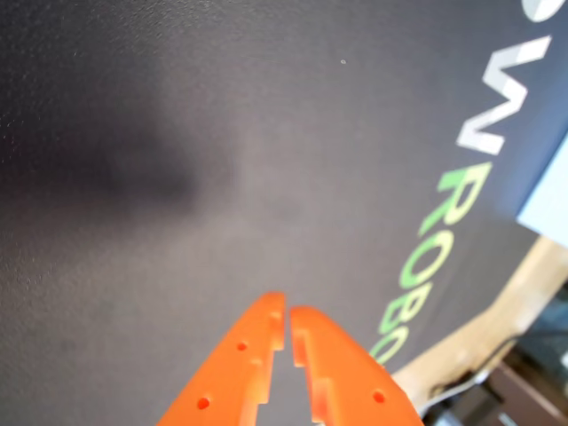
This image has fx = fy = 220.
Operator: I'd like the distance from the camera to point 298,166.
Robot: It's roughly 22.7 centimeters from the lens.
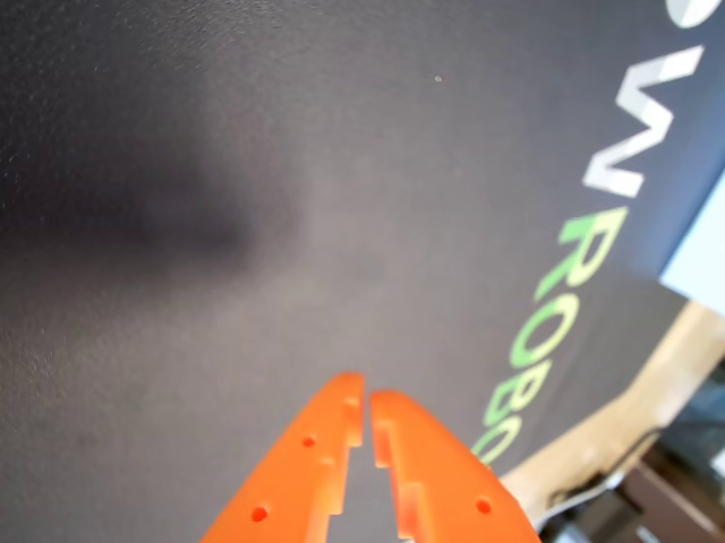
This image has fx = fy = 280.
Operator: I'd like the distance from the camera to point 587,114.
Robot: It's roughly 29.1 centimeters from the lens.
